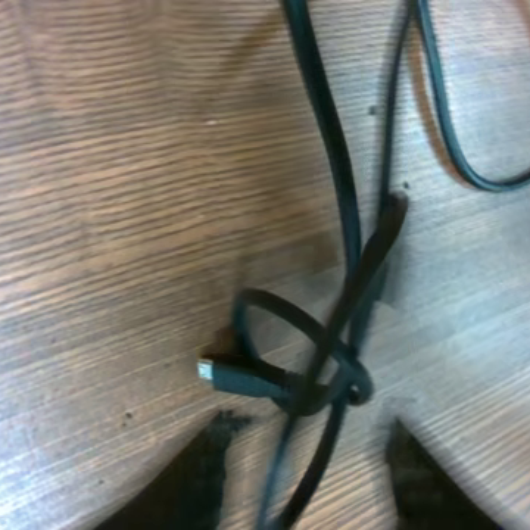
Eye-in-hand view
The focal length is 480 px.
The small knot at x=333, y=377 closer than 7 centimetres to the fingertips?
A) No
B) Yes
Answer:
A
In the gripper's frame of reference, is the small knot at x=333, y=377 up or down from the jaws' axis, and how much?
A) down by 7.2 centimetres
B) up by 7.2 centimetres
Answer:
A
